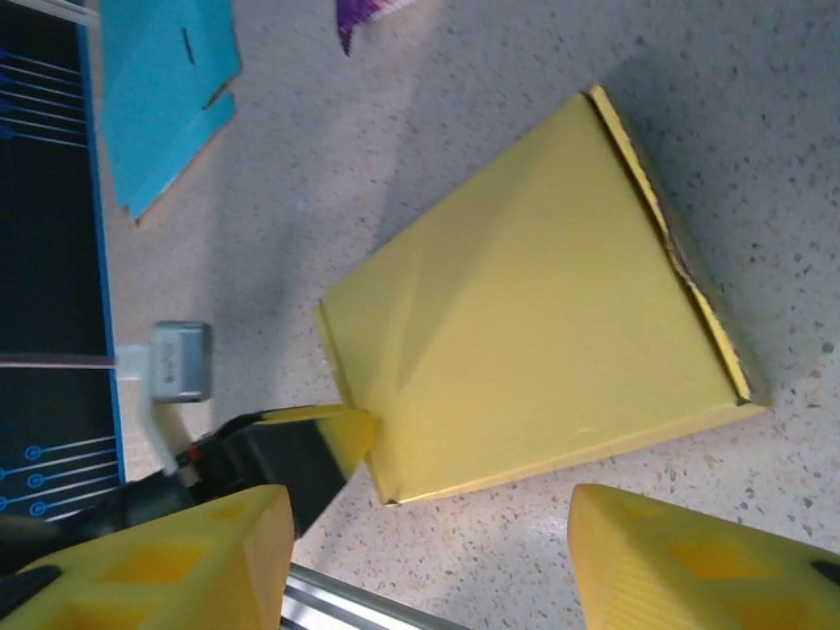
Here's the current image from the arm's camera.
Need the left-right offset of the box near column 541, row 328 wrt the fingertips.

Approximately 0.049 metres to the right.

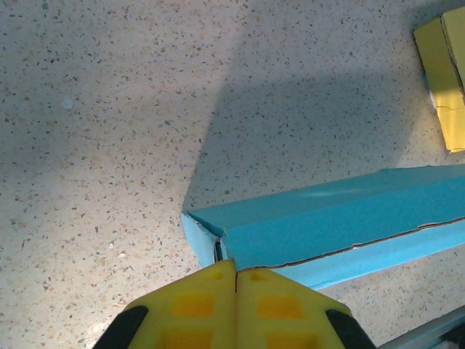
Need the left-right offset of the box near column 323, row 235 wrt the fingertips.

Approximately 0.035 metres to the right.

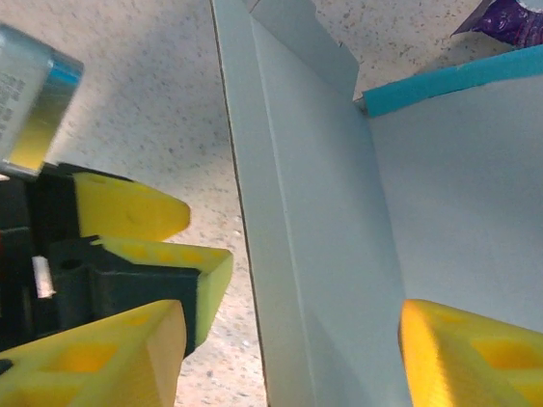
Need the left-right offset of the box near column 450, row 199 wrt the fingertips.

Approximately 0.111 metres to the right.

